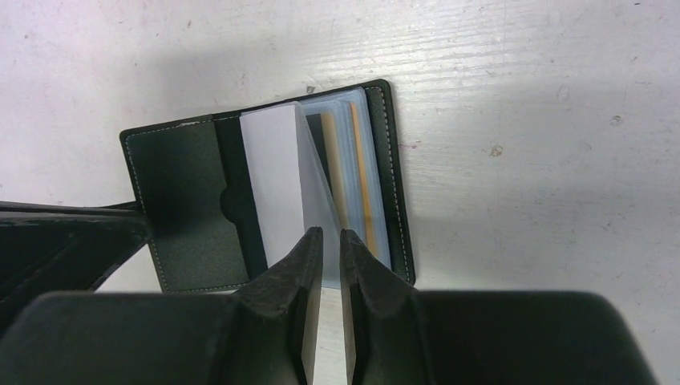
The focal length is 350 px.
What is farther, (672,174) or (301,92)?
(301,92)

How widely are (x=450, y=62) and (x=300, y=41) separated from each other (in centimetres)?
7.5

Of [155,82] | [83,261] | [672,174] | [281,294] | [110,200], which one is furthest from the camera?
[110,200]

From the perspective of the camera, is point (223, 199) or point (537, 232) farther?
point (223, 199)

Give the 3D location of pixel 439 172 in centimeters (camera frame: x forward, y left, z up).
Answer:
(16.3, -4.8, 0.9)

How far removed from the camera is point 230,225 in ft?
0.66

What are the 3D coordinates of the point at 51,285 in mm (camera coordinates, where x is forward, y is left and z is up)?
(150, 125, -41)

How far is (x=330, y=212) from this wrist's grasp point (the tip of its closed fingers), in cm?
2.8

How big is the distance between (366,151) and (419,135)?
26mm

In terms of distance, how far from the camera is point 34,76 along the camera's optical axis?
266mm

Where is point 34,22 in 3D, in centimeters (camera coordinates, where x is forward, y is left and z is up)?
(25.0, 22.0, 12.4)

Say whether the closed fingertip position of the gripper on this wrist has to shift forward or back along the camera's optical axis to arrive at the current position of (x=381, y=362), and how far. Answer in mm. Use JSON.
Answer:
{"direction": "back", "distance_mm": 95}

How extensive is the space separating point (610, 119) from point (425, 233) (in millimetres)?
88

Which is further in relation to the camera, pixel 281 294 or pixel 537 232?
pixel 537 232

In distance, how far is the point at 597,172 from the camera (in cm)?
13.8

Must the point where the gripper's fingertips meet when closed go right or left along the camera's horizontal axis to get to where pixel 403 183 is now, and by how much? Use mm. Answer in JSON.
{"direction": "right", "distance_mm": 36}

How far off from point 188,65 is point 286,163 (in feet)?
0.31

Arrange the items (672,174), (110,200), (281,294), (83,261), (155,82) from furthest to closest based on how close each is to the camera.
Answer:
(110,200) → (155,82) → (83,261) → (672,174) → (281,294)

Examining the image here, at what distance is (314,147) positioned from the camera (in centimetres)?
17.1

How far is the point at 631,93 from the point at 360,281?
5.00 inches

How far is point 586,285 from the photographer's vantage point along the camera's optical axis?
0.492 feet

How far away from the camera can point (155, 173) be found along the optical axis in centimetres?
20.1

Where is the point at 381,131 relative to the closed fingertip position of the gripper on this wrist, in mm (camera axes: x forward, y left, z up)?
(13, -23, 46)

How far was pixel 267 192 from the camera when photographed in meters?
0.19

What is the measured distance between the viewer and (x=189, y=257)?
0.689 feet

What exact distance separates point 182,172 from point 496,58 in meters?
0.17

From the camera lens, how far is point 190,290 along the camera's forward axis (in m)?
0.22
